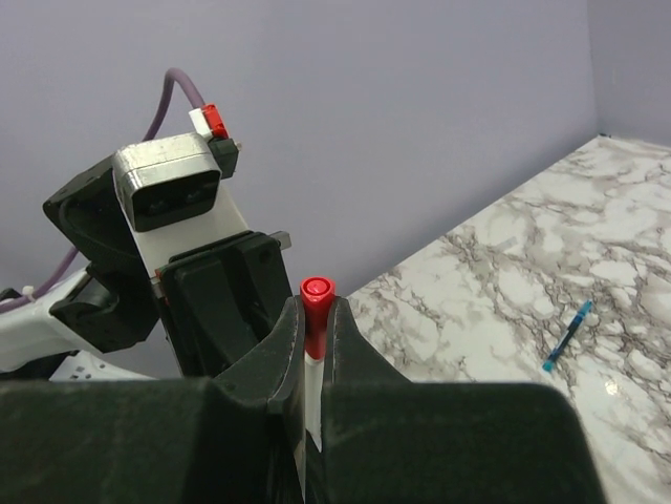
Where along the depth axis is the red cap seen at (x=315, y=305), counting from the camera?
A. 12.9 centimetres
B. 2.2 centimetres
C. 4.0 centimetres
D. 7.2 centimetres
A

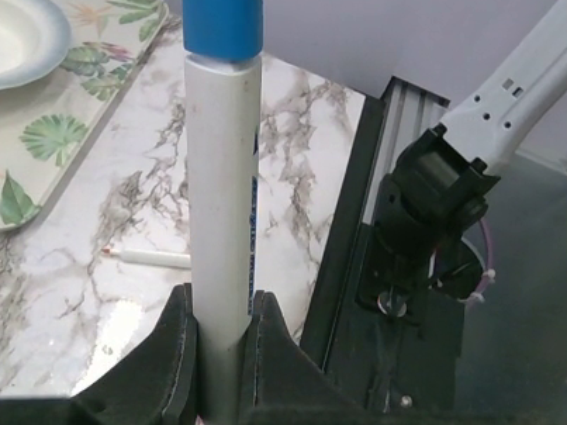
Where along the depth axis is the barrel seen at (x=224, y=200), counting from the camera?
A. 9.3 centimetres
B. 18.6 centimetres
A

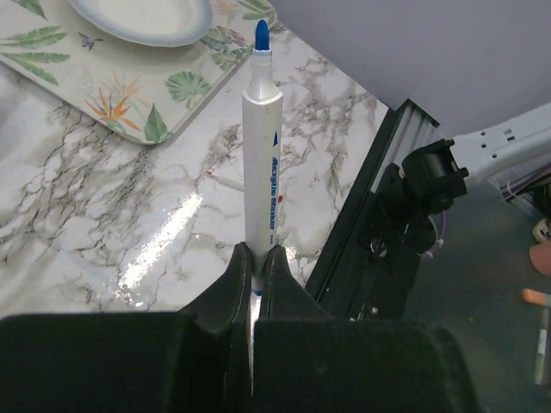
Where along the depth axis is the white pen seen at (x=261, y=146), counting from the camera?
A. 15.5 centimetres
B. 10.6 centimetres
B

